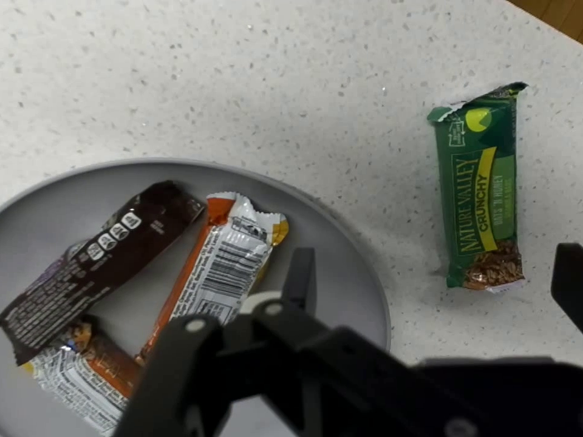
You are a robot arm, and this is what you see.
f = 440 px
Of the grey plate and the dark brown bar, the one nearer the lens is the dark brown bar.
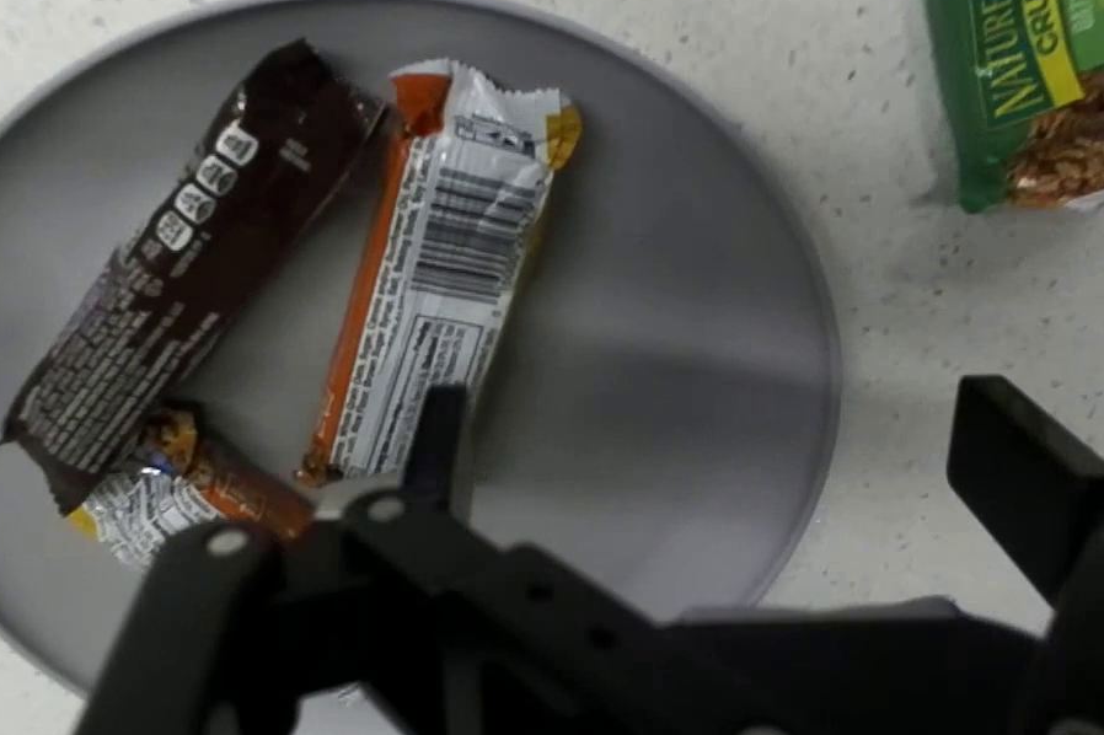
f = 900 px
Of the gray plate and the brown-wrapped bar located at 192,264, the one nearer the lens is the brown-wrapped bar.
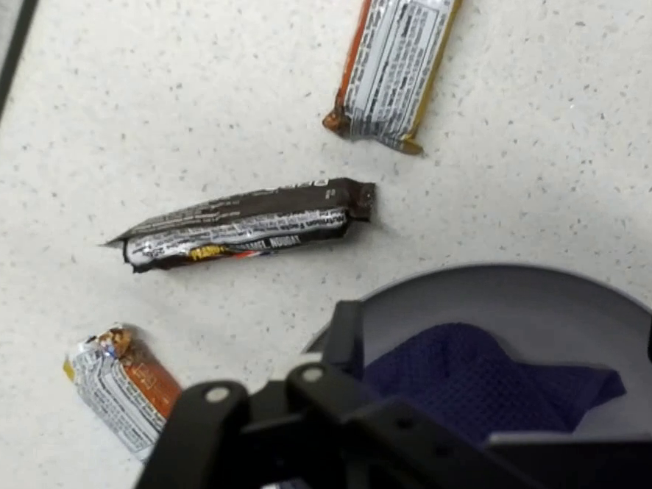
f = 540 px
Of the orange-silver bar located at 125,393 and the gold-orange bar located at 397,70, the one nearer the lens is the gold-orange bar.
